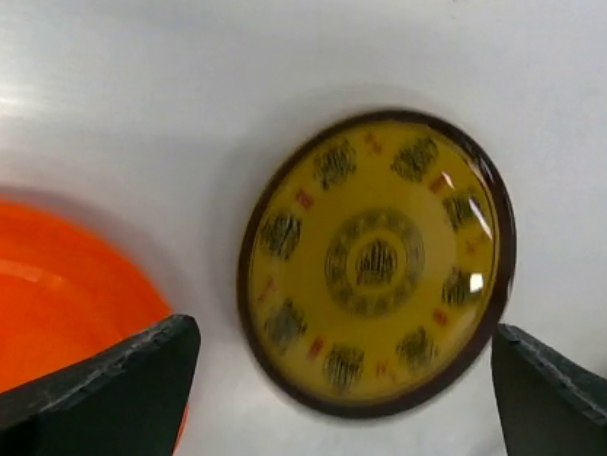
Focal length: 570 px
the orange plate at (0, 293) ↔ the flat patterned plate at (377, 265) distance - 158mm
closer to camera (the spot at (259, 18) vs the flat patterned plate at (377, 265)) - the spot at (259, 18)
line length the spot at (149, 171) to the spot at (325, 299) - 97mm
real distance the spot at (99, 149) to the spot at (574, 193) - 251mm
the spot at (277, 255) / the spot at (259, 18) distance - 99mm
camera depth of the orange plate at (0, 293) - 221mm
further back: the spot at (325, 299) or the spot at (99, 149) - the spot at (325, 299)
